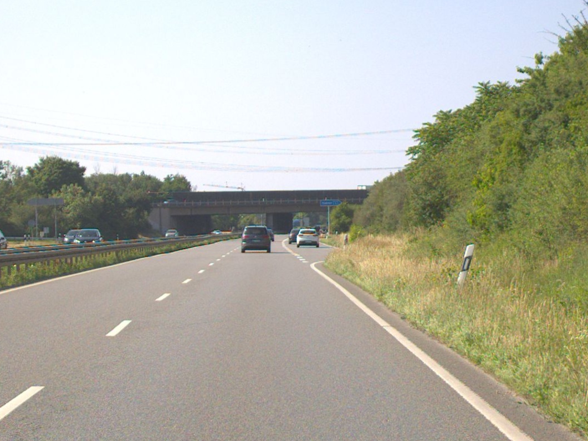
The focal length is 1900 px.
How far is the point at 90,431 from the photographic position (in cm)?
1361

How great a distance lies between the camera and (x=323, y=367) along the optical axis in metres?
19.6

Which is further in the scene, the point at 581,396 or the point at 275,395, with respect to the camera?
the point at 275,395

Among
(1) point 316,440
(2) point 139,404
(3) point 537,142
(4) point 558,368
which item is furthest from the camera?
(3) point 537,142

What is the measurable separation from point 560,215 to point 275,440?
1183 inches

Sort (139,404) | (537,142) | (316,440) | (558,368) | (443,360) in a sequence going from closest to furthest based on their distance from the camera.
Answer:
(316,440) → (139,404) → (558,368) → (443,360) → (537,142)

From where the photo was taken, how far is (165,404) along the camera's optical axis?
15.6 meters

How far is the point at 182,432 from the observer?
13565 millimetres

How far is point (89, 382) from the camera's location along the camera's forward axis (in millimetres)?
17538

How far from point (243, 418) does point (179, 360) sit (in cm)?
578

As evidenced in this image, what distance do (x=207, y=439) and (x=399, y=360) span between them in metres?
7.49

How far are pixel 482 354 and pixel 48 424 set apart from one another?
7.96 metres

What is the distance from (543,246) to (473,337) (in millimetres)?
20917

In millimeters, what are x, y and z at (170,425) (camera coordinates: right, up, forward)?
(-915, -1502, 14003)

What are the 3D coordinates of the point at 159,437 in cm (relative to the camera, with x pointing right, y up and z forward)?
(-94, -150, 1320)

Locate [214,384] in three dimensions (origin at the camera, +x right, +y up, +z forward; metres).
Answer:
(-0.74, -1.52, 17.71)

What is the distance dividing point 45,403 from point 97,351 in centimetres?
625

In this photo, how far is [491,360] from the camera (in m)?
19.8

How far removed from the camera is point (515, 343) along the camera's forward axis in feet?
68.4

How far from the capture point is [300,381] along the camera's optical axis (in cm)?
1786

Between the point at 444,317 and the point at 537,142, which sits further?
the point at 537,142

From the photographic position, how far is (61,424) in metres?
14.0

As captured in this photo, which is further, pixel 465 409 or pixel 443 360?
pixel 443 360
